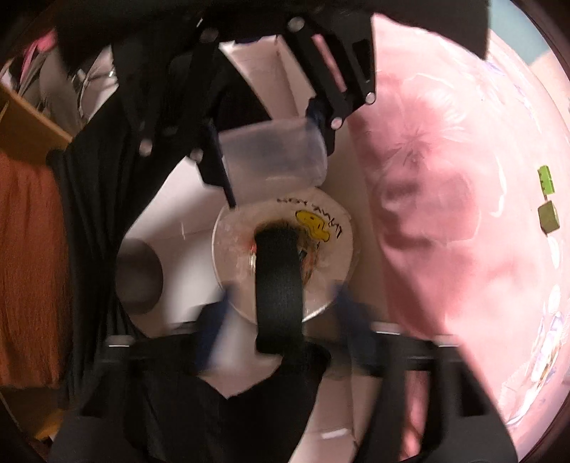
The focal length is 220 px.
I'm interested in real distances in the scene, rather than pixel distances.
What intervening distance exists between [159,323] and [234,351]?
27.1 centimetres

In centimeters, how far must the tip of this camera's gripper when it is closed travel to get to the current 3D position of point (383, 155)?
12.1

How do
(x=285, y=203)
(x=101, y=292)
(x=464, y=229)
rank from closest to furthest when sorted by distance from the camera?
(x=464, y=229) < (x=101, y=292) < (x=285, y=203)

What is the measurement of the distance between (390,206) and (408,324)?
0.091 meters

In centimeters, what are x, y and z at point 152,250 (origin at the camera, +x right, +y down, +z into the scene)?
(-42.8, 5.7, 62.5)

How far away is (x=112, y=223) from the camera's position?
24.8 cm

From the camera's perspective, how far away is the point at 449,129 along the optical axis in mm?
104

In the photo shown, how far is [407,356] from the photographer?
0.199ft

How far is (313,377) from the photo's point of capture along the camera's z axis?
1.307ft

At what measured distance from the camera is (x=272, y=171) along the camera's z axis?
116 millimetres

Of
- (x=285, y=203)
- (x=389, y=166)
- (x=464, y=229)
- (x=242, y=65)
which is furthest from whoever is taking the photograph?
(x=242, y=65)

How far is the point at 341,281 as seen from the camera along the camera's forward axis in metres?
0.351

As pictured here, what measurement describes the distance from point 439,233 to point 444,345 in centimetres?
7.7

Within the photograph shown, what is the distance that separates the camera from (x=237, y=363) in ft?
1.923

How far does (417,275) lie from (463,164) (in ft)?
0.269

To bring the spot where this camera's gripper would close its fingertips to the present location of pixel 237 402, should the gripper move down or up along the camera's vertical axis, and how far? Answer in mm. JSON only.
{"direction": "down", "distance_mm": 229}

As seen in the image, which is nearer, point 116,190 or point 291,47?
point 291,47

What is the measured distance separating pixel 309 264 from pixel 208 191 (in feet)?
1.288

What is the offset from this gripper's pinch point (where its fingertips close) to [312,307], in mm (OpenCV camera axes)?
(50, 90, 230)

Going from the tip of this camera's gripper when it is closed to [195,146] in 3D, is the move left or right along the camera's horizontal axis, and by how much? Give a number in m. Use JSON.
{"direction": "left", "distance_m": 0.045}

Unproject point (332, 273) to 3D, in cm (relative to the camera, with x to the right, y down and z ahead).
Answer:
(9.4, 7.7, 40.4)

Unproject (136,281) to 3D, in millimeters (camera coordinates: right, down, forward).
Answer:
(-420, 137, 514)

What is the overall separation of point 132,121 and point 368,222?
0.324 m

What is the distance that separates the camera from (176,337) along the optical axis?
7.1cm

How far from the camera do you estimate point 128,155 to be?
232mm

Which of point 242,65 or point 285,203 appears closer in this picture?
point 285,203

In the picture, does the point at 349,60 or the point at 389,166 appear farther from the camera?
the point at 389,166
